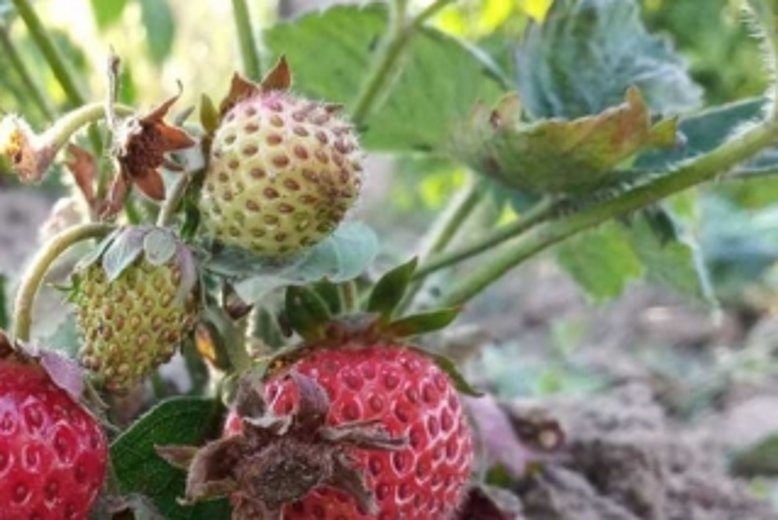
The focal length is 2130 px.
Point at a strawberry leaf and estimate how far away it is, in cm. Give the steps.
Location: (415, 89)
Edge pixels: (267, 32), (493, 101)
Apparent size = √((493 − 267)² + (101 − 32)²) = 236 px
Real size ≈ 4.3 cm
Depth = focal length × real size / apparent size = 2130 × 4.3 / 236 = 38.8 cm
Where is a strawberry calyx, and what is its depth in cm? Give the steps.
Location: (279, 462)
Edge pixels: (186, 496), (381, 426)
Apparent size = √((381 − 186)² + (496 − 426)²) = 207 px
Real size ≈ 2.7 cm
Depth = focal length × real size / apparent size = 2130 × 2.7 / 207 = 27.8 cm
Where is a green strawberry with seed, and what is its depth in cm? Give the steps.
Location: (276, 169)
Edge pixels: (271, 257), (284, 62)
Apparent size = √((284 − 271)² + (257 − 62)²) = 195 px
Real size ≈ 2.6 cm
Depth = focal length × real size / apparent size = 2130 × 2.6 / 195 = 28.4 cm
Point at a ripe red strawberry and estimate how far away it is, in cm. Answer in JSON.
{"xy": [342, 467], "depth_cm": 28.2}
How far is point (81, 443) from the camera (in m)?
0.28
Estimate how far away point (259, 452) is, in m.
0.28
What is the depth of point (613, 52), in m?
0.36
